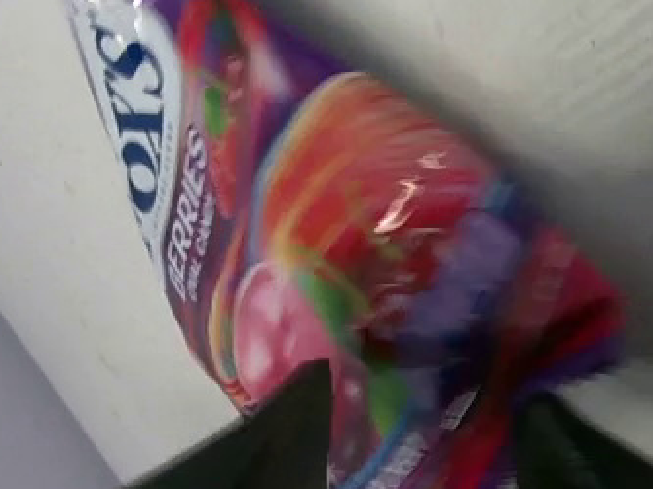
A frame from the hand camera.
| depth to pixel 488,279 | 4.7 inches. |
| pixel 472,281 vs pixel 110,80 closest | Pixel 472,281. |
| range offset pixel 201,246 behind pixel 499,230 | 2.1 inches. |
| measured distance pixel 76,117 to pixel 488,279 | 9.0 inches. |
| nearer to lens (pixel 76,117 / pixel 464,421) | Pixel 464,421. |
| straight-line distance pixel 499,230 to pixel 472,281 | 0.4 inches. |
